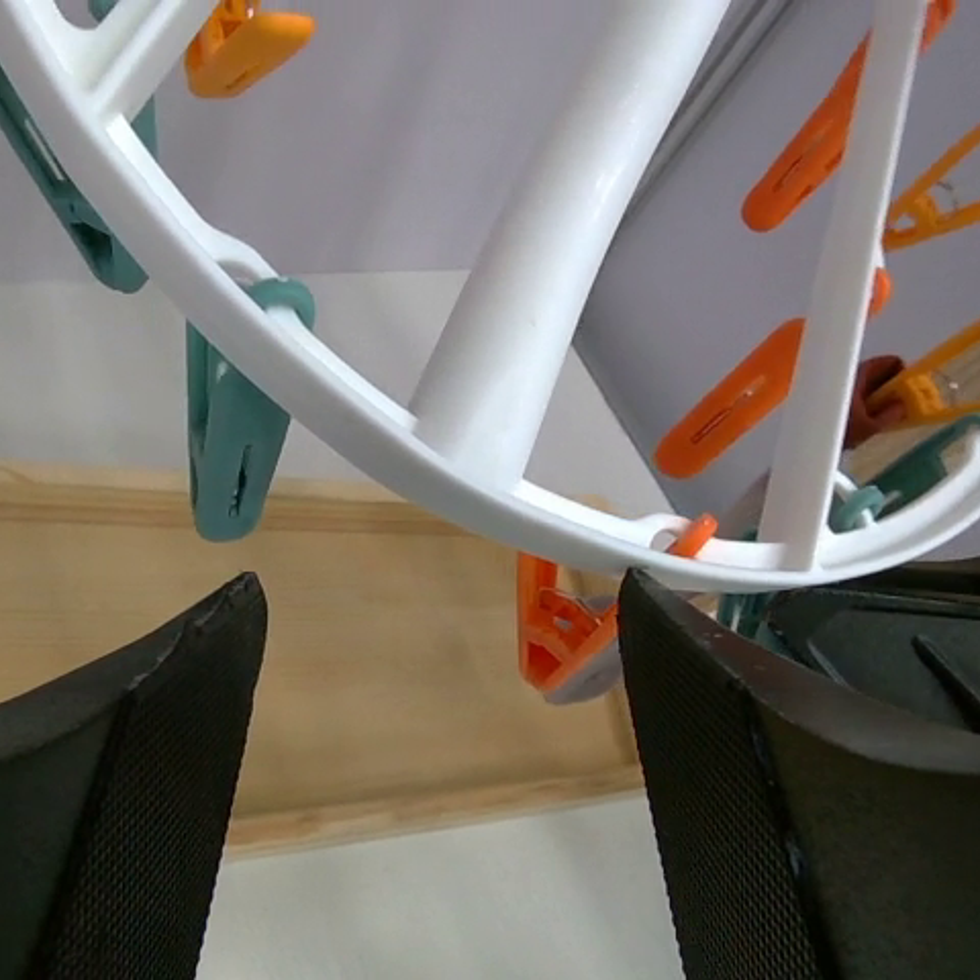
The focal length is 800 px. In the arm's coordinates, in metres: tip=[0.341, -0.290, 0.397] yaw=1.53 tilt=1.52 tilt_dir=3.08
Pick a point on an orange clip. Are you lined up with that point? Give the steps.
Orange clip: pixel (801, 154)
Where the gripper would land if lowered vertically: (152, 912)
Error right in the picture: about 0.110 m
Error up in the picture: about 0.166 m
Picture right, in the arm's axes = (cos(yaw), sin(yaw)) = (cos(1.53), sin(1.53)) = (0.041, 0.999)
Picture up, in the arm's axes = (-sin(yaw), cos(yaw)) = (-0.999, 0.041)
Move = error right * picture right + error up * picture up = 0.110 * (0.041, 0.999) + 0.166 * (-0.999, 0.041) = (-0.161, 0.117) m
Goal = tip + move = (0.341, -0.290) + (-0.161, 0.117) = (0.180, -0.173) m
Length of the move = sqrt((-0.161)^2 + 0.117^2) = 0.199 m
Lined up (within 0.02 m)? 0.199 >= 0.02, so no
